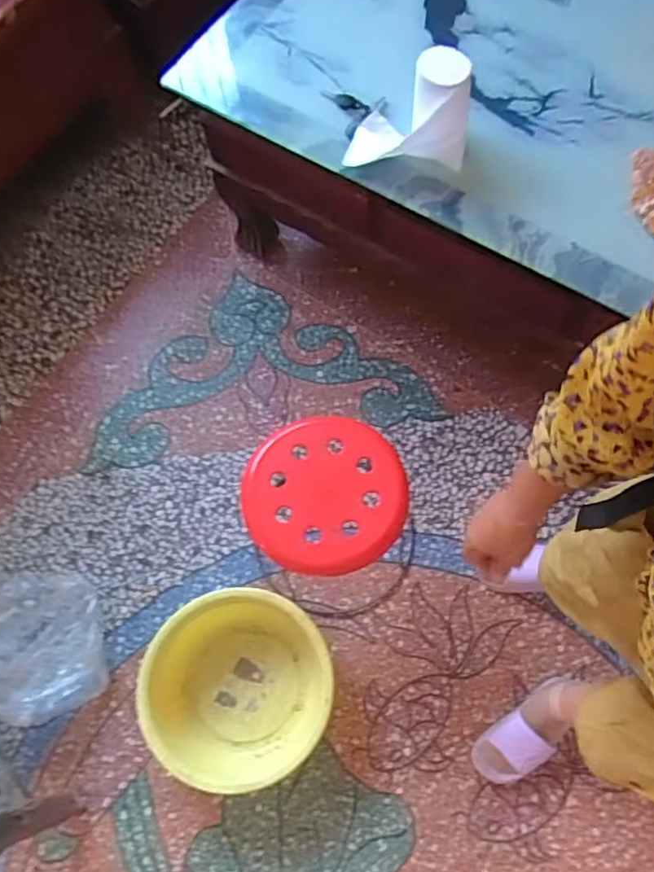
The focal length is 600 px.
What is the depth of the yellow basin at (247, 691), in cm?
113.4
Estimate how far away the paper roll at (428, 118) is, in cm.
98.7
